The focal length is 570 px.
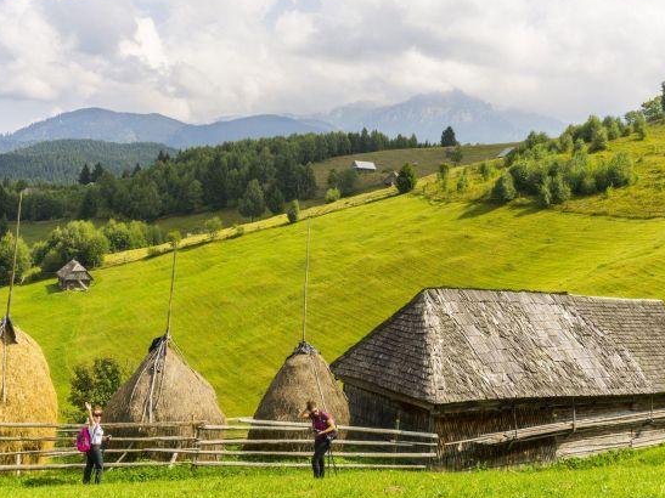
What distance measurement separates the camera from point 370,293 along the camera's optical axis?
63.8m

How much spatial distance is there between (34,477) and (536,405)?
631 inches

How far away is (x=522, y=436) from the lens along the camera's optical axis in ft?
64.1

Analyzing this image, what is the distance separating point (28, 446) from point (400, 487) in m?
13.8

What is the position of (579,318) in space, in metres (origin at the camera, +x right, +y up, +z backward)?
(10.26, -2.91, -23.65)

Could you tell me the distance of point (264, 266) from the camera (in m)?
78.2

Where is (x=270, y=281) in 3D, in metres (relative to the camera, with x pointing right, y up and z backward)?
(-7.96, -4.15, -72.64)

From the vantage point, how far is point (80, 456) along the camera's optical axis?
20842 mm

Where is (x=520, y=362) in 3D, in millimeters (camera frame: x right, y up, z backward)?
(6745, -4075, -20357)

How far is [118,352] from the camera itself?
188 ft

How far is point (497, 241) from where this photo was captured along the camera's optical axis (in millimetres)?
72620

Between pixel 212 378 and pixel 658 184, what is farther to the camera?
pixel 658 184

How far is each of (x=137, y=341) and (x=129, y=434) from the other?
4273 cm

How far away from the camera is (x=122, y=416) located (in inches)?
769

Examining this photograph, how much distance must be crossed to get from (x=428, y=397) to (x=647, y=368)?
10.7 meters

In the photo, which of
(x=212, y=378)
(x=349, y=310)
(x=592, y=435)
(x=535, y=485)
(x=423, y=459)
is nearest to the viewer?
(x=535, y=485)

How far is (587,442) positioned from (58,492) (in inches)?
721

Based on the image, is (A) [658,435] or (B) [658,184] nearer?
(A) [658,435]

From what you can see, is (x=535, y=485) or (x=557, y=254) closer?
(x=535, y=485)

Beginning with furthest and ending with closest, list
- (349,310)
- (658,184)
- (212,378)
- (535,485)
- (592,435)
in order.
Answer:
(658,184), (349,310), (212,378), (592,435), (535,485)

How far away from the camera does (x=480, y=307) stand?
72.2ft

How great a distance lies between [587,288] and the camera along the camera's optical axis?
50.4 meters

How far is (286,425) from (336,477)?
3.97 metres
